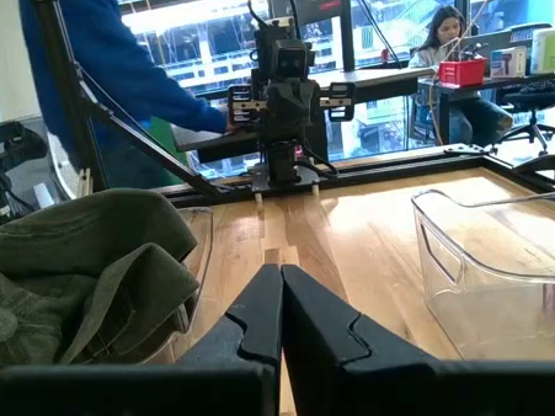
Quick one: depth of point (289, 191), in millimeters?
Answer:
Its depth is about 764 mm.
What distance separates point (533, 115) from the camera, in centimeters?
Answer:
Point (533, 115) sits about 326.1 cm away.
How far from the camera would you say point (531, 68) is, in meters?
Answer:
Roughly 2.569 m from the viewpoint.
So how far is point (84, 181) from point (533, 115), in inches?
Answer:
I'd say 138.7 in.
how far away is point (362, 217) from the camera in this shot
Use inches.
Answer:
Somewhere near 24.8 in.
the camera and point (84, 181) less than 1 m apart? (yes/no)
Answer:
yes
